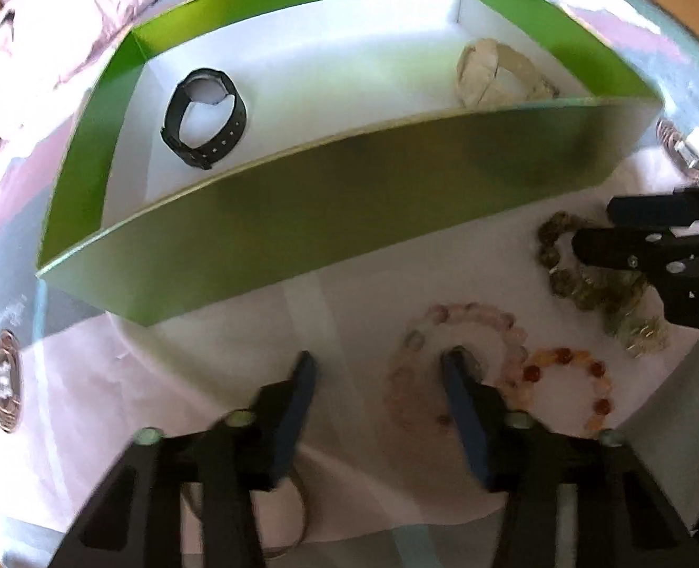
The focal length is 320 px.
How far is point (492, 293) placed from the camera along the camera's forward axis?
131 mm

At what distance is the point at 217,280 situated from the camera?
120 millimetres

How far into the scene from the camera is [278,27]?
0.19 m

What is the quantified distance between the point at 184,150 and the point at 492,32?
239mm

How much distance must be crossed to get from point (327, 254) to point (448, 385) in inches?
2.72

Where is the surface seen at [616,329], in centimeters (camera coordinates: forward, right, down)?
(11.7, 13.0, 2.3)

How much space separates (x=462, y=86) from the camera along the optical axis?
15.5 cm

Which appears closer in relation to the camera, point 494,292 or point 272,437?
point 272,437

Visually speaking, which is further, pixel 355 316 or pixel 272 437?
pixel 355 316

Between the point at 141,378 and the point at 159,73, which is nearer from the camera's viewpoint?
the point at 141,378

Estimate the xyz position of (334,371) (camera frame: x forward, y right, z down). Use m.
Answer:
(0.126, -0.006, 0.035)

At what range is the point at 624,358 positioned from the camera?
11.3 cm

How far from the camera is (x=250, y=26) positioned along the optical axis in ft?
0.58

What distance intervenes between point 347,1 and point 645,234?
25.0cm

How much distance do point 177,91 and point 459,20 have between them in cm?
24.3

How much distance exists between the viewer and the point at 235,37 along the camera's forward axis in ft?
0.60

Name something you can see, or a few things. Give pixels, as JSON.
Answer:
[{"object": "thin ring", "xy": [299, 521]}, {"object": "pink bead bracelet", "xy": [460, 311]}, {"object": "orange bead bracelet", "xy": [600, 381]}]

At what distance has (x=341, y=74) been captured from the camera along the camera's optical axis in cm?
18.7
